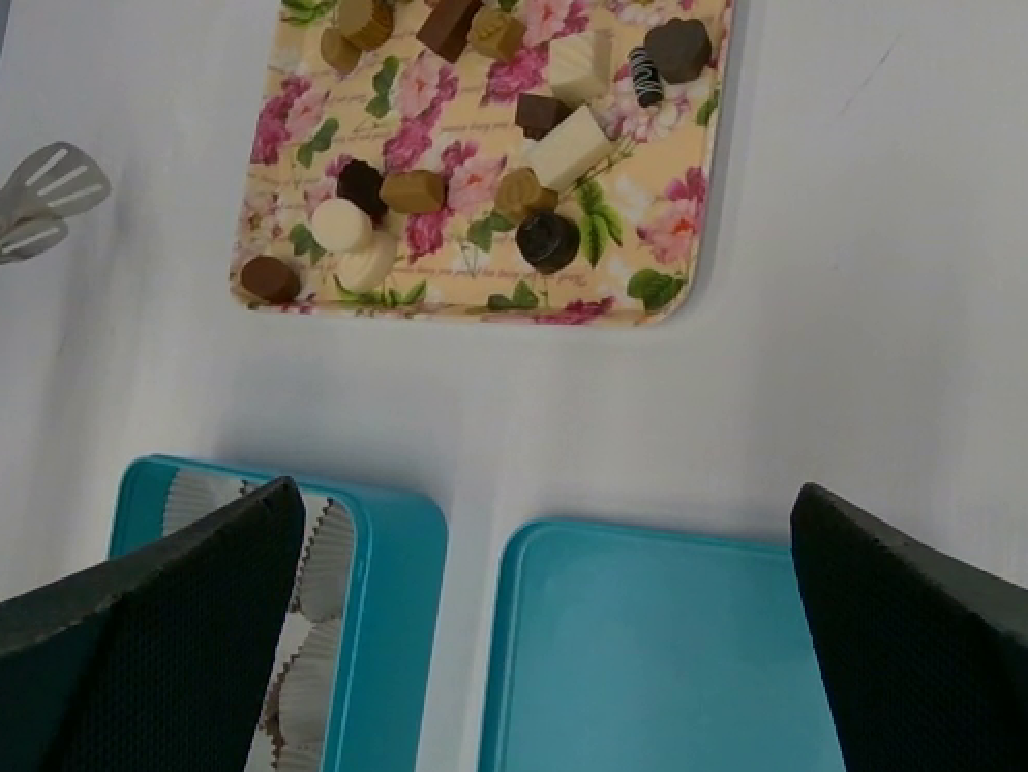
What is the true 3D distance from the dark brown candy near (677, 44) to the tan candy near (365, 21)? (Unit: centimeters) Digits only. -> 19.2
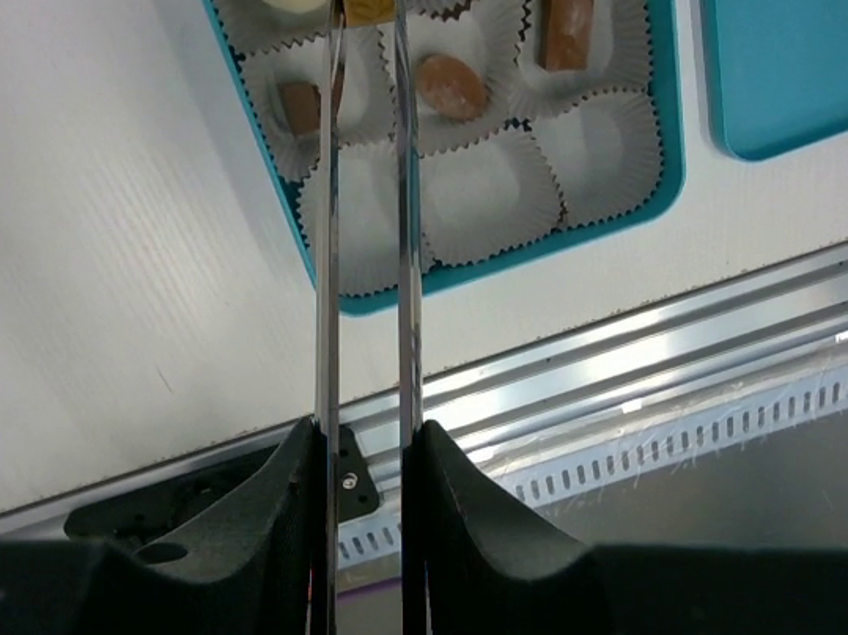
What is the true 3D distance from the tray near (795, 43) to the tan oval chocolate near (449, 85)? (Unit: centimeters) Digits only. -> 19.0
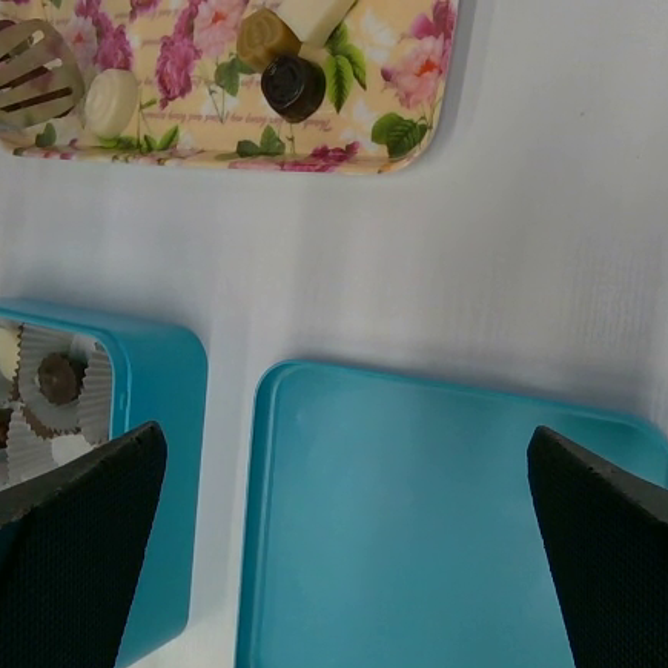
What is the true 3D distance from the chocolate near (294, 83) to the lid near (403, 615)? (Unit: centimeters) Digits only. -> 24.4
